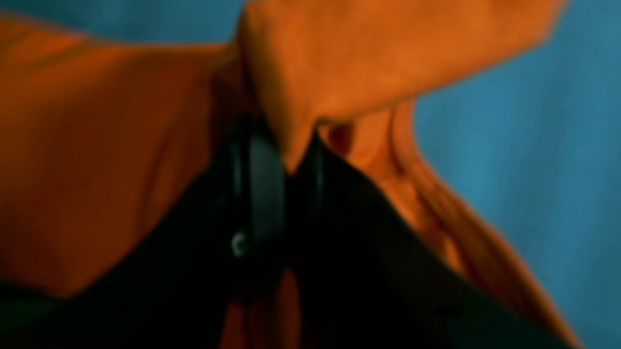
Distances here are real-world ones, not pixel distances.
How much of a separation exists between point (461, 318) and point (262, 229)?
0.050 meters

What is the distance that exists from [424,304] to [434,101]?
19.3 centimetres

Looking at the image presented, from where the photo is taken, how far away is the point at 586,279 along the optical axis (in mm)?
235

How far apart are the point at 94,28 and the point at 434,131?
0.209 meters

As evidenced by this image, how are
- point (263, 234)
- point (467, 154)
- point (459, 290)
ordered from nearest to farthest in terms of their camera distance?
point (459, 290)
point (263, 234)
point (467, 154)

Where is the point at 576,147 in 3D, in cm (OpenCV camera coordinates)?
(15.5, -1.6, 24.0)

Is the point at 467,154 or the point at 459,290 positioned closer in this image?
the point at 459,290

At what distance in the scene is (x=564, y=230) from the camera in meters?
0.235

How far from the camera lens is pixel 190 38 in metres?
0.227

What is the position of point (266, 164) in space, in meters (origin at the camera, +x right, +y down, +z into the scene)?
(-0.011, -0.003, 0.092)

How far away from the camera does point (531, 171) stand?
9.27 inches

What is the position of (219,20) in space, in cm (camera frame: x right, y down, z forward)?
(-5.5, -9.2, 22.9)

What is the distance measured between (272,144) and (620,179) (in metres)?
0.240

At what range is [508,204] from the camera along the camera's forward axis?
0.763 ft

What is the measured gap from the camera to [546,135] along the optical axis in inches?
9.37

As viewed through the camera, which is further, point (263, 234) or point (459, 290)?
point (263, 234)

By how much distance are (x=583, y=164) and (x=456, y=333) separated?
0.770 feet

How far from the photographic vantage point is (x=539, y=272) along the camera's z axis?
232 millimetres

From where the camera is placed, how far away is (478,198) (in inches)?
9.09

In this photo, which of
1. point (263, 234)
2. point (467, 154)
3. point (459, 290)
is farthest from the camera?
point (467, 154)

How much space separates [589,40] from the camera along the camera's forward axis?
246mm

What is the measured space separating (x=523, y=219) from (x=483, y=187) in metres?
0.030
